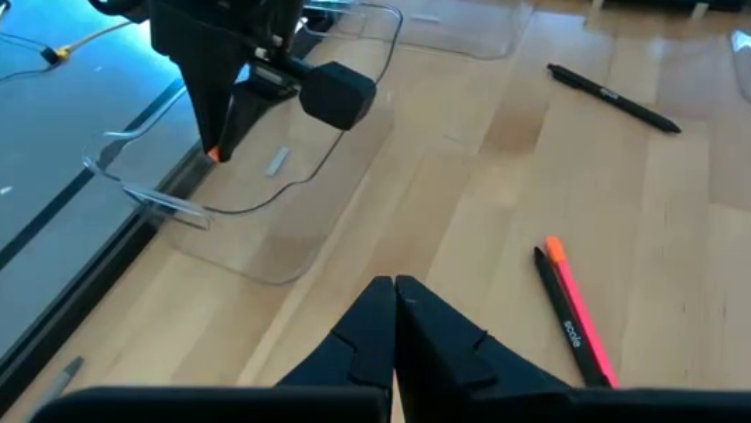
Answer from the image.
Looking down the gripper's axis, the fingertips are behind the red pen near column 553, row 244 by 22.7 cm.
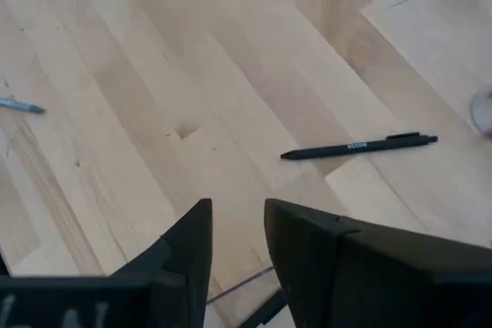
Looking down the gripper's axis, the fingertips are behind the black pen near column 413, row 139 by 17.5 cm.
